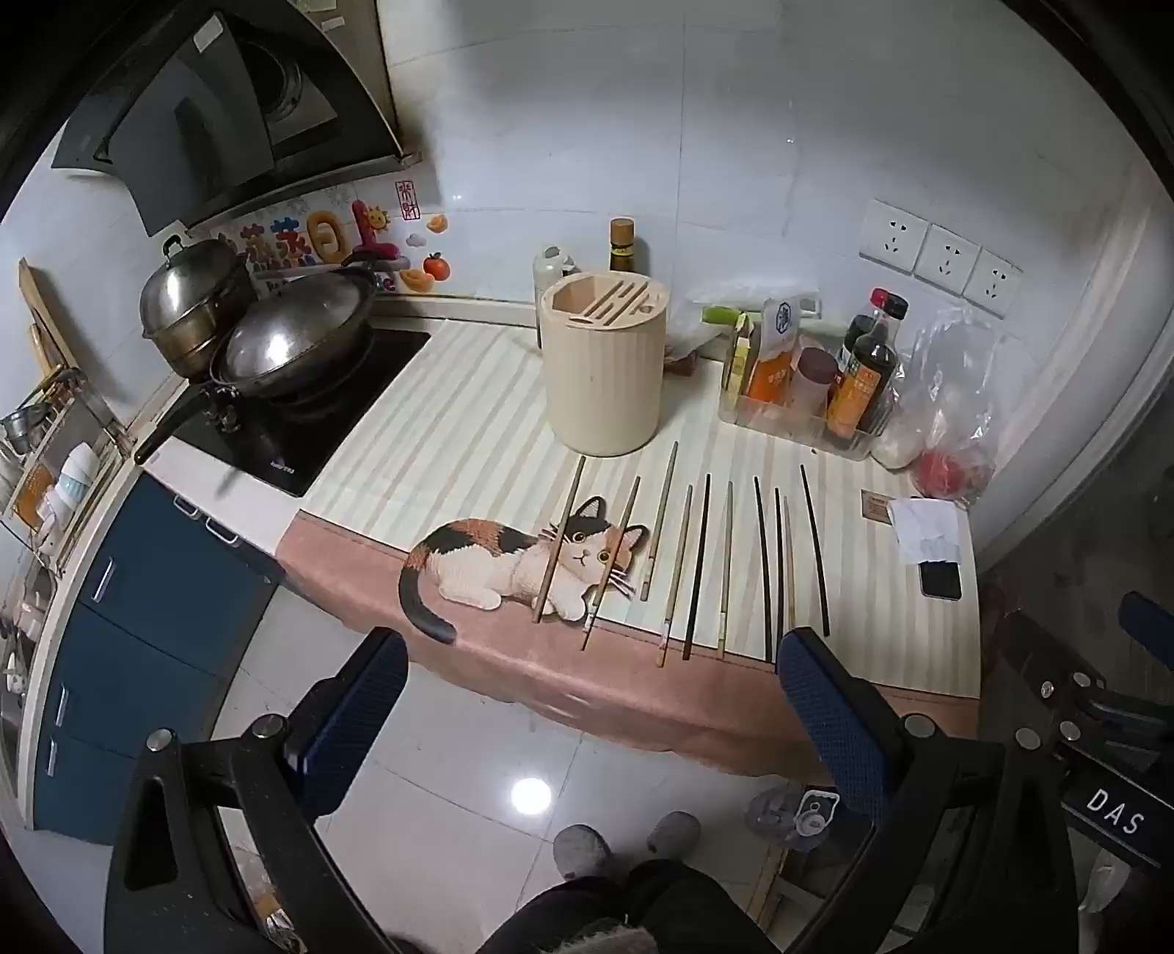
> From this photo, how wide is the beige cylindrical utensil holder? A rough figure will do. Tell me briefly.
14 cm, roughly.
> Of the two, the wok and the beige cylindrical utensil holder, which one is farther back? Tell me briefly.
The wok, by depth.
> How far off is the wok located at x=293, y=340 from the beige cylindrical utensil holder located at x=602, y=366? A rough figure will do. Tell me briefly.
approx 50 cm
